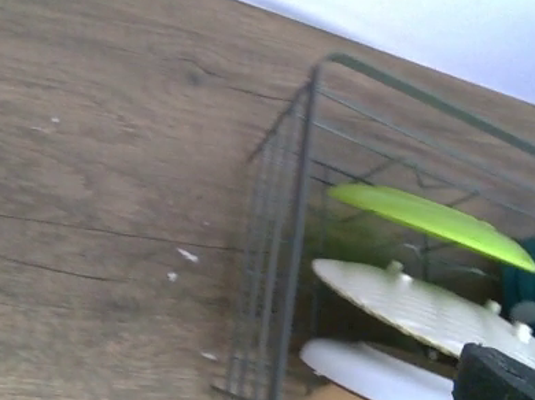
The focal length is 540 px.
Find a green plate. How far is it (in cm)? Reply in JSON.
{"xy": [443, 222], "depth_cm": 33.0}
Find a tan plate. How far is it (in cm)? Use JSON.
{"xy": [424, 311], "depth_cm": 29.9}
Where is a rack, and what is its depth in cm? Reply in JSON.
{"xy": [357, 123], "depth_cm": 49.4}
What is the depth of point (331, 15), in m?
0.49
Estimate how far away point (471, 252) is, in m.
0.50
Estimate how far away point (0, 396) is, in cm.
31.1
